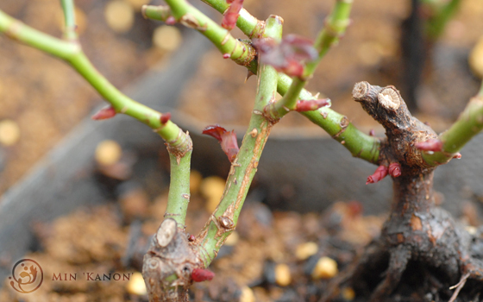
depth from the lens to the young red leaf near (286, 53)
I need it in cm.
Around 12.2 centimetres.
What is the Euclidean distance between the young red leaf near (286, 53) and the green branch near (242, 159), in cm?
The distance is about 4.4 centimetres.
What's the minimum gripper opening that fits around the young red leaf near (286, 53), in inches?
Just about 0.4 inches.
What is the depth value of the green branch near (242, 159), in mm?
It's about 155 millimetres away.
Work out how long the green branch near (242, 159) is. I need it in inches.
around 3.1 inches
